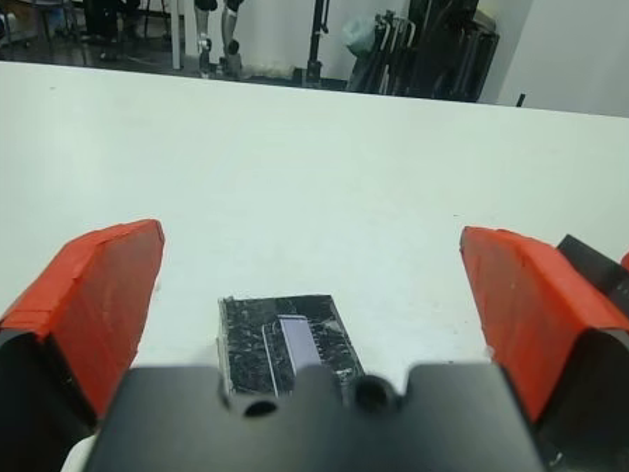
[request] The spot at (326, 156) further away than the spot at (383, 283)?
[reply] yep
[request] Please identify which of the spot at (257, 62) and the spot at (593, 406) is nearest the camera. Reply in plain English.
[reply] Of the spot at (257, 62) and the spot at (593, 406), the one in front from the camera's view is the spot at (593, 406).
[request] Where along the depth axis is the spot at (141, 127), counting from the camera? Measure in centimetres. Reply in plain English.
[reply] In this image, the depth of the spot at (141, 127) is roughly 43.3 cm.
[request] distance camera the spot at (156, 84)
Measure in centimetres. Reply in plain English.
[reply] The depth of the spot at (156, 84) is 56.3 cm.
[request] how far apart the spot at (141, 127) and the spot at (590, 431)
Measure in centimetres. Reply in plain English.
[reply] The straight-line distance between the spot at (141, 127) and the spot at (590, 431) is 44.7 cm.
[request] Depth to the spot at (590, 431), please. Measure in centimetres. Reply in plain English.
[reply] The image puts the spot at (590, 431) at a depth of 7.4 cm.
